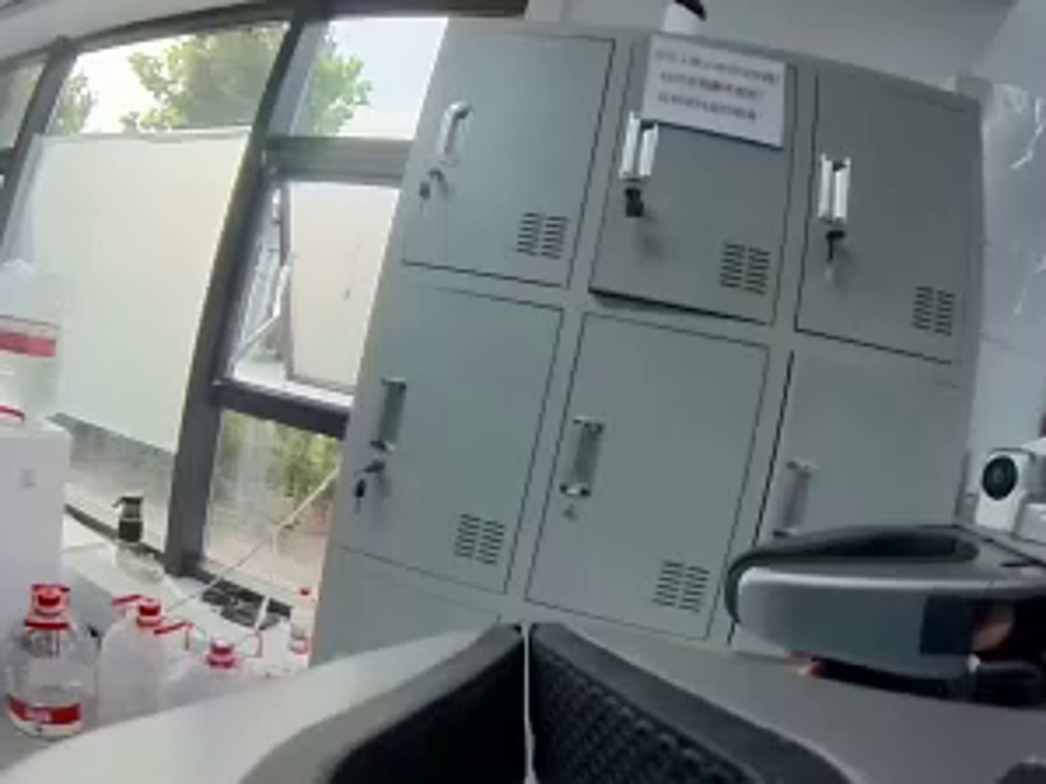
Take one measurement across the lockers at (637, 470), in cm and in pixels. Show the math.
Real size ≈ 27.0 cm
Opposite edges: (557, 454), (746, 493)
Size in the image = √((746 - 557)² + (493 - 454)²) = 193 px
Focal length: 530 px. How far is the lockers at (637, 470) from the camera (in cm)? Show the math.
Depth = focal length × real size / size in the image = 530 × 27.0 / 193 = 74.1 cm
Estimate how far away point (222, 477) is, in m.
1.746
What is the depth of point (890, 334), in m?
0.656
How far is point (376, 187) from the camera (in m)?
1.673
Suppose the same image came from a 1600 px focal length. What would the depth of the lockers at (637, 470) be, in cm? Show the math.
Depth = focal length × real size / size in the image = 1600 × 27.0 / 193 = 223.8 cm
